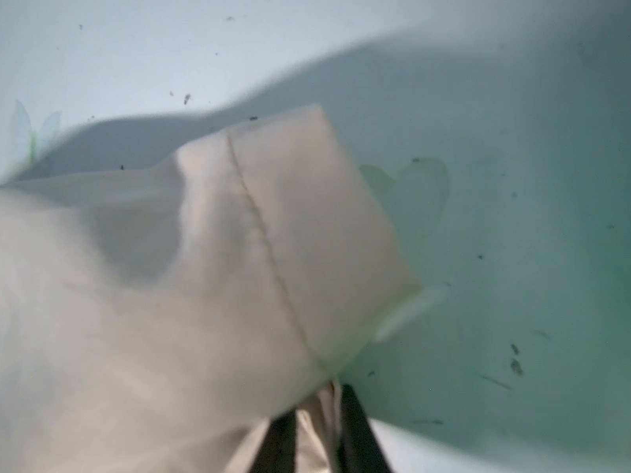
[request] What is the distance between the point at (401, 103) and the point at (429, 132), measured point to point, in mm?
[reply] 13 mm
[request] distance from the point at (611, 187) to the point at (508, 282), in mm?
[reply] 35 mm
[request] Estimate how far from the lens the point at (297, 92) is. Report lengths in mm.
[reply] 99 mm
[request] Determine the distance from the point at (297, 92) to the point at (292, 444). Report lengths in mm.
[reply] 104 mm
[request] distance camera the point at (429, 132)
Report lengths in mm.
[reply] 87 mm
